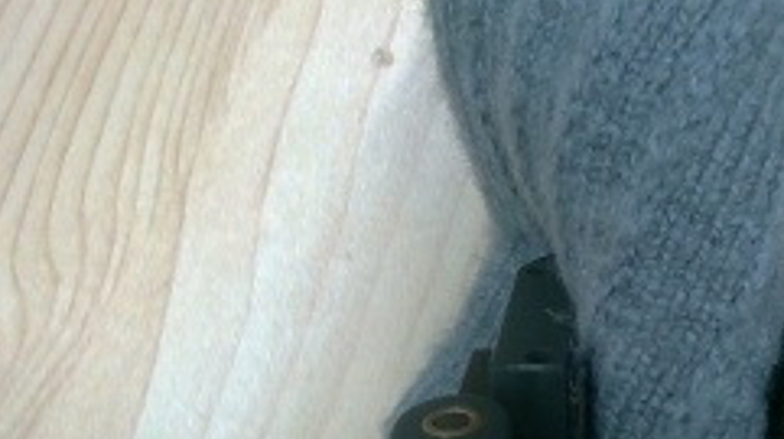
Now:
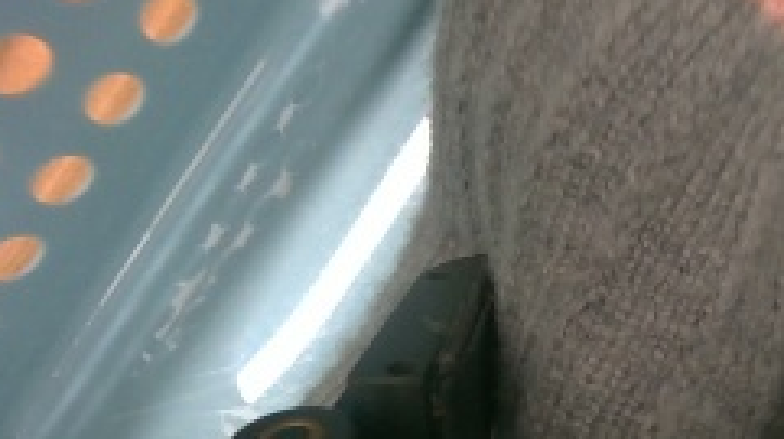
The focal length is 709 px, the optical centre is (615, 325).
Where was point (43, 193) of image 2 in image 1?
out of view
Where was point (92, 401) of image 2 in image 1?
out of view
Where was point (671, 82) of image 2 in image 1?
moved
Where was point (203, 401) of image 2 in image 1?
out of view
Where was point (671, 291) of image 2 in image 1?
moved
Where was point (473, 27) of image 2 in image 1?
moved
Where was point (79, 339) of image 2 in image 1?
out of view
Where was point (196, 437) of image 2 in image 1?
out of view
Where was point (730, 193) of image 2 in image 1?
moved
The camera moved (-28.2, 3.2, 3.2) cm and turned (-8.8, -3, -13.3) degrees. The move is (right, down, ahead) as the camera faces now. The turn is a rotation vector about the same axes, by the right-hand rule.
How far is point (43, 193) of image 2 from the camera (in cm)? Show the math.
Same point in image 1: out of view, so can't triangulate
Estimated depth: about 10.7 cm
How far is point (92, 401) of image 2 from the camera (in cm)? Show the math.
Same point in image 1: out of view, so can't triangulate
Estimated depth: about 13.2 cm
